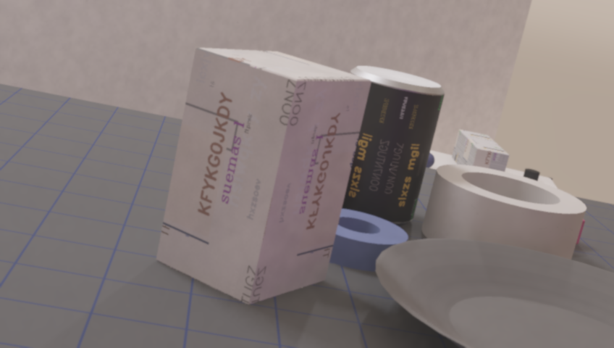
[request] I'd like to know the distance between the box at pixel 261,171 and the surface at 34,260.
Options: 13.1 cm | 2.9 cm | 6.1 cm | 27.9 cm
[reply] 13.1 cm
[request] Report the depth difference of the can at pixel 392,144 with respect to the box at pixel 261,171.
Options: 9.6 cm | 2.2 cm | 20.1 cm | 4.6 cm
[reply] 20.1 cm
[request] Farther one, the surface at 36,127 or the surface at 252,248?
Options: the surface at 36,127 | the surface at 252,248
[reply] the surface at 36,127
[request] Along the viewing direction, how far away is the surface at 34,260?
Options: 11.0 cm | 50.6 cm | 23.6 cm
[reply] 50.6 cm
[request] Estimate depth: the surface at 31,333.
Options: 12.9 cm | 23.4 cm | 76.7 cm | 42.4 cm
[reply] 42.4 cm
